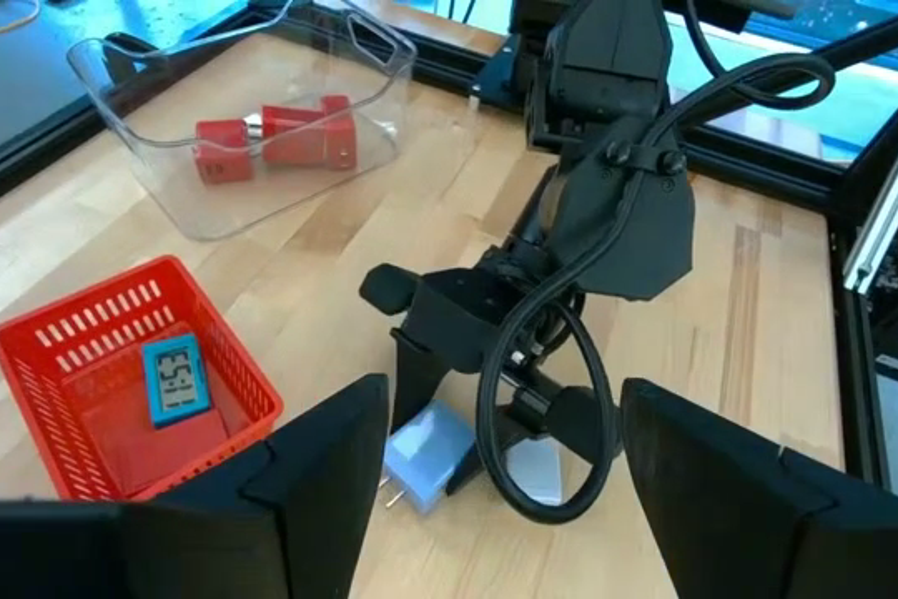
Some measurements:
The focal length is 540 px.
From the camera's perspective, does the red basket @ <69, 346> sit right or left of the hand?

Left

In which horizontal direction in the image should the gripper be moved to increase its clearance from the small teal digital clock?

Right

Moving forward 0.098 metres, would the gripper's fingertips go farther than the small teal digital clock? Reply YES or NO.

NO

